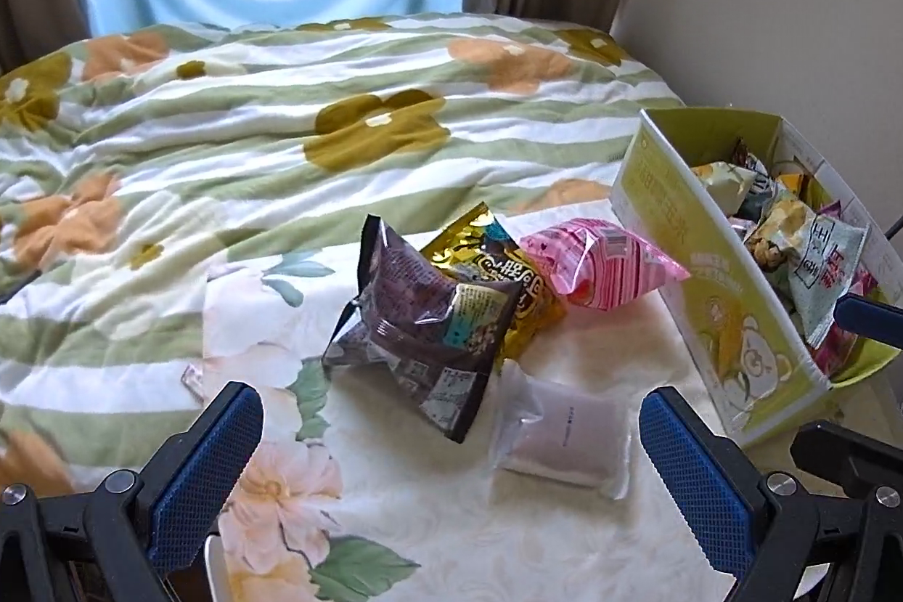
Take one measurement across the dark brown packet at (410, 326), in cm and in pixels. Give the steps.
Actual size ≈ 10.1 cm
Edges: (356, 301), (492, 365)
Apparent size = √((492 - 356)² + (365 - 301)²) = 150 px
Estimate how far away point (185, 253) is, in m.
0.569
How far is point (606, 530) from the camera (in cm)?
25.9
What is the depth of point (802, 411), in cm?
23.7
